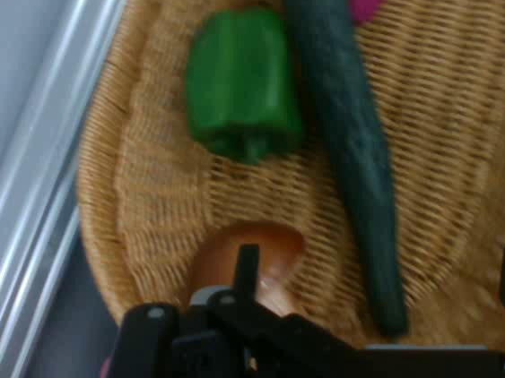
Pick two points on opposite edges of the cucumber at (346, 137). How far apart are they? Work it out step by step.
True size: about 3.2 cm
Edges: (324, 144), (381, 128)
Size in the image = sqrt((381 - 324)^2 + (144 - 128)^2) = 59 px
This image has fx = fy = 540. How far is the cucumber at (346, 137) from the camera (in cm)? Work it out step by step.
Depth = focal length * true size / size in the image = 540 * 3.2 / 59 = 29.3 cm
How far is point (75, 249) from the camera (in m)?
0.367
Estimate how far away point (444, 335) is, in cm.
30.0
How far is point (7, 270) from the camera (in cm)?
36.0
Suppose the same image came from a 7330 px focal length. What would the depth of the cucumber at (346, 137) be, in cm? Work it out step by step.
Depth = focal length * true size / size in the image = 7330 * 3.2 / 59 = 397.6 cm
